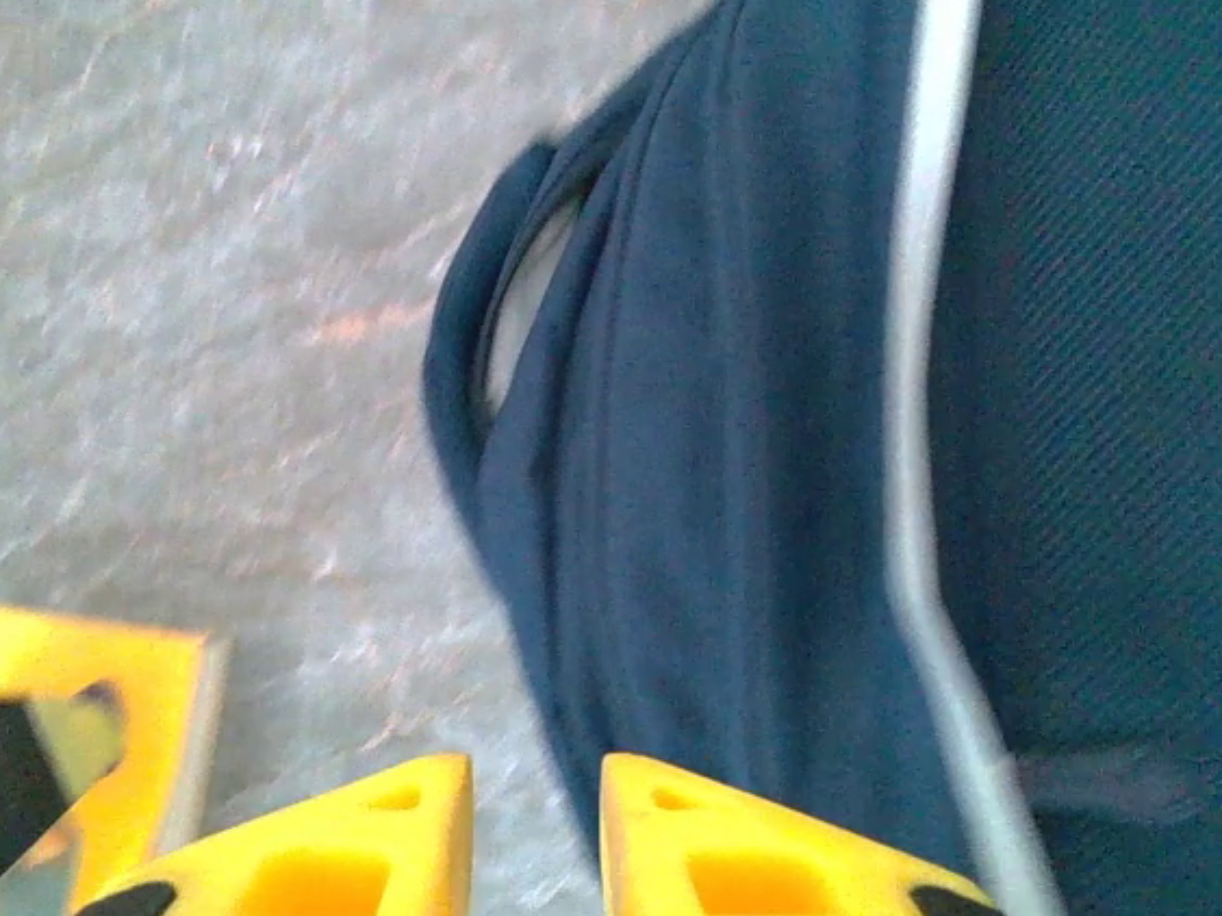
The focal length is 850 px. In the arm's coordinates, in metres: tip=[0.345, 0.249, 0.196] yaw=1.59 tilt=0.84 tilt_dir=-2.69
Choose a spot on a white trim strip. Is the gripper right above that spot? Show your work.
White trim strip: pixel (1010, 851)
Going straight down, the gripper lands at: (742, 760)
Gap right in the image ≈ 0.050 m
Gap up in the image ≈ -0.016 m
Image right, in the arm's axes = (cos(yaw), sin(yaw)) = (cos(1.59), sin(1.59)) = (-0.019, 1.000)
Image up, in the arm's axes = (-sin(yaw), cos(yaw)) = (-1.000, -0.019)
Move = gap right × image right + gap up × image up = 0.050 × (-0.019, 1.000) + (-0.016) × (-1.000, -0.019) = (0.015, 0.050) m
Target = tip + move = (0.345, 0.249) + (0.015, 0.050) = (0.360, 0.299) m
Distance to move = √(0.015² + 0.050²) = 0.052 m
Lined up (within 0.02 m)? 0.052 ≥ 0.02, so no
